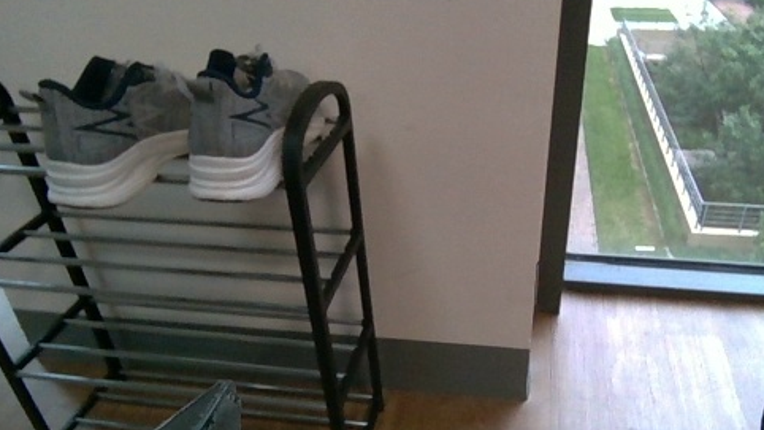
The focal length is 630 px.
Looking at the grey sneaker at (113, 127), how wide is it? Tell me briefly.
About 5.5in.
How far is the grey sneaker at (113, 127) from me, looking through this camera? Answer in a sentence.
I'd say 23.6in.
